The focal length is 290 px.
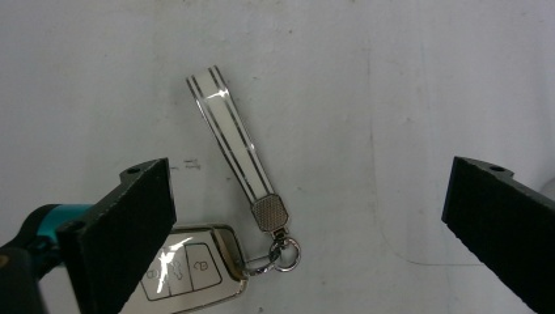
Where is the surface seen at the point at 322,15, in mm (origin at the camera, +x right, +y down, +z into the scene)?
(27, -85, 169)

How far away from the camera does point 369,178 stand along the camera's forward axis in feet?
0.517

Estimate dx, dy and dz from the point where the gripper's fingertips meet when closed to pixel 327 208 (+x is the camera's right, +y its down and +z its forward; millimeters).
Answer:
(19, 22, 42)

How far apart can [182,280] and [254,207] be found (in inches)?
1.86

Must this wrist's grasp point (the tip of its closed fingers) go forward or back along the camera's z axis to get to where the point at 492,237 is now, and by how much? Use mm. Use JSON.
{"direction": "back", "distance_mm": 35}

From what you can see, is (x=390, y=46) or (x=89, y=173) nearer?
(x=89, y=173)

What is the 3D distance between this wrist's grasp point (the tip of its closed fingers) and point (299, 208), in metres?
0.046

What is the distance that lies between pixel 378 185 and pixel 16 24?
220 mm

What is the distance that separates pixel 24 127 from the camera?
15.0 cm

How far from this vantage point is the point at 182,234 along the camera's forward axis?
13.4 cm

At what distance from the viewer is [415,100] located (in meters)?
0.165

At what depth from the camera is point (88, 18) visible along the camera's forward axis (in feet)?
0.527

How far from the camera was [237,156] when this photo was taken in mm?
143

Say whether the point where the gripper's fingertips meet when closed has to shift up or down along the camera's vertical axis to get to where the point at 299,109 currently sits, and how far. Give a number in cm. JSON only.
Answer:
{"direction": "up", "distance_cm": 3.3}

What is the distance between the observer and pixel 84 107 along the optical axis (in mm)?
154

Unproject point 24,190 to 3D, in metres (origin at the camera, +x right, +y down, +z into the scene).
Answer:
(-0.131, 0.017, 0.146)

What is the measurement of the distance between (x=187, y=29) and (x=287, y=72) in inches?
2.46

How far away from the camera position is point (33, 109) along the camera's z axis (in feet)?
0.498

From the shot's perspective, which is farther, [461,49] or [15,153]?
[461,49]

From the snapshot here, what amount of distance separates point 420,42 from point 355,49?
4.1cm

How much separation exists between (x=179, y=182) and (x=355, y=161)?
3.78 inches

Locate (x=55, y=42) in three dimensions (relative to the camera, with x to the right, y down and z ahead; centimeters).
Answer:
(-12.3, -6.4, 15.7)

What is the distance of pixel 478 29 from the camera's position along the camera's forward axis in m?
0.174

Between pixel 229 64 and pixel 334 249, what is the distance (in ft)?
0.385
